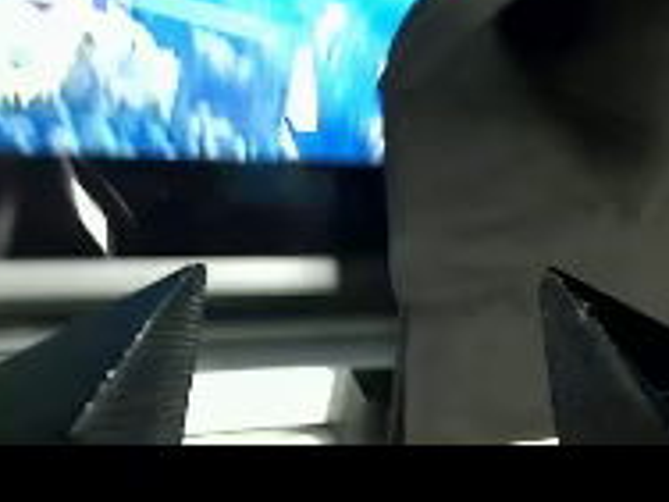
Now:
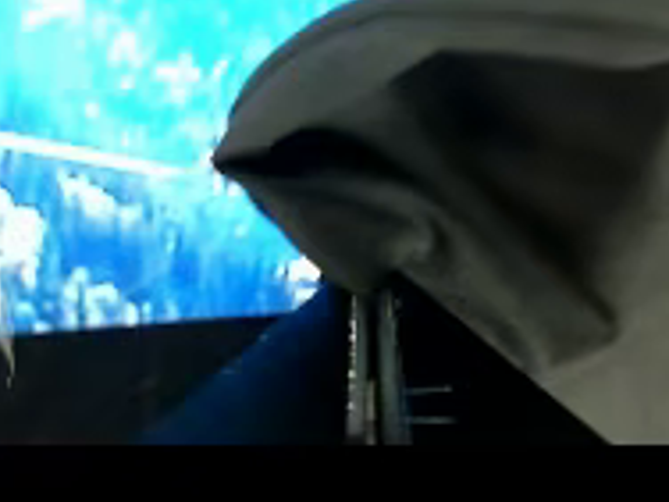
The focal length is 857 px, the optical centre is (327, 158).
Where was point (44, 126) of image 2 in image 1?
out of view
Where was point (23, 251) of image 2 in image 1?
[158, 97]
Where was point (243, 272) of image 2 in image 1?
[330, 129]
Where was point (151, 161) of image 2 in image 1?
[261, 29]
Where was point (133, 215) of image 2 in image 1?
[244, 73]
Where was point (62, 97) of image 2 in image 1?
out of view
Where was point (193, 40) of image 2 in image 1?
out of view
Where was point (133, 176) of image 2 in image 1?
[246, 40]
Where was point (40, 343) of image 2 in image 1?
[167, 176]
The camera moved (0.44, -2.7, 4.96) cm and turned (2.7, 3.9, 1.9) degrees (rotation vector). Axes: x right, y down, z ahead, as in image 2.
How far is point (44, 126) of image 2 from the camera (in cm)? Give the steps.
In image 1: out of view, so can't triangulate
Estimated depth: about 19.8 cm
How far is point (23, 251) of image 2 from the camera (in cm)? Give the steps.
In image 1: (158, 97)
Lens distortion: small
Without the rotation = (158, 97) rotated by (-2.7, -3.9, -1.9) degrees = (96, 144)
Shift in y = 144 - 251 = -107 px
Pixels from centre = 144 - 158 = -14 px
Depth = (focal length * move down - pixels from centre * move ahead) / shift = (857 * (-2.7) - (-14) * 4.96) / (-107) = (-2313.9 - (-69.44)) / (-107) = -2244.46 / (-107) = 21.0 cm
